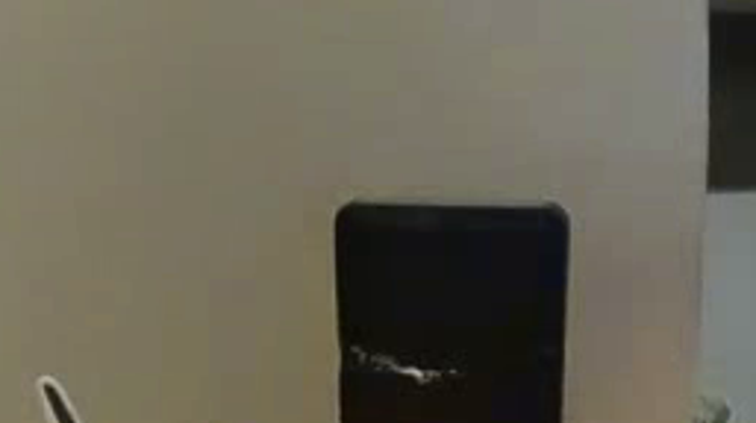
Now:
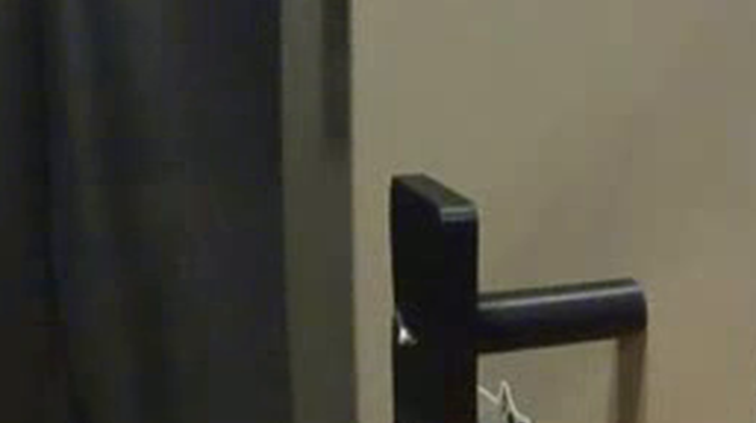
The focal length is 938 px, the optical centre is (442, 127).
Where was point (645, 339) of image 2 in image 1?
moved
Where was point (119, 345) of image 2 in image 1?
out of view
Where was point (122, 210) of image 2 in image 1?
out of view
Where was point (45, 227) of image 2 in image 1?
out of view
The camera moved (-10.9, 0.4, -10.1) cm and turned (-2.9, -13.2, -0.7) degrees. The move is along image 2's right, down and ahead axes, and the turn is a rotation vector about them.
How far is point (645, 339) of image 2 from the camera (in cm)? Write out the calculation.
Same point in image 1: it moved, so can't triangulate
Depth by eye ≈ 13.8 cm
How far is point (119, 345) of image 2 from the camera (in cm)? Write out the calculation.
Same point in image 1: out of view, so can't triangulate
Depth by eye ≈ 95.5 cm
